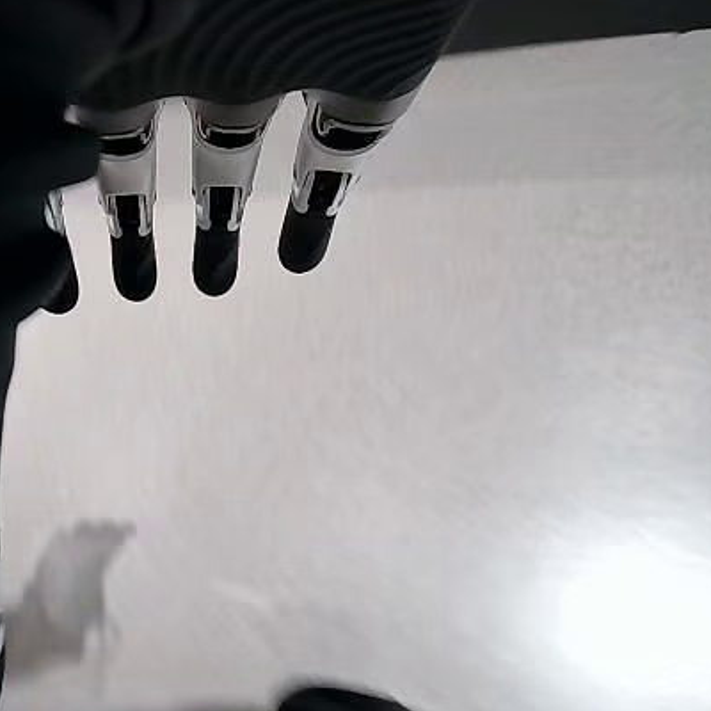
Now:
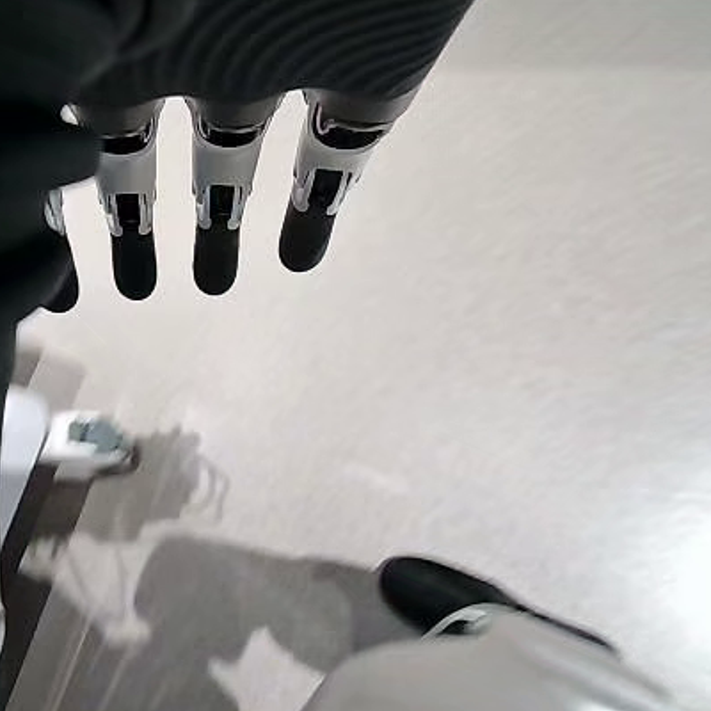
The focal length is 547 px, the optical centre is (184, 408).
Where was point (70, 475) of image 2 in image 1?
out of view
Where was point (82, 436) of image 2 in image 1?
out of view
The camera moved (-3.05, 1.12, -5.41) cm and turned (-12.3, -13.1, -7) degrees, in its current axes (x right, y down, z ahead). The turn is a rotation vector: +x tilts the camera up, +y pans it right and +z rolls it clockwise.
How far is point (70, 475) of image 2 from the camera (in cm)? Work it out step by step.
Match in image 1: out of view, so can't triangulate
Estimated depth ≈ 85.5 cm
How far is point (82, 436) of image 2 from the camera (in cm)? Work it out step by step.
Match in image 1: out of view, so can't triangulate
Estimated depth ≈ 66.6 cm
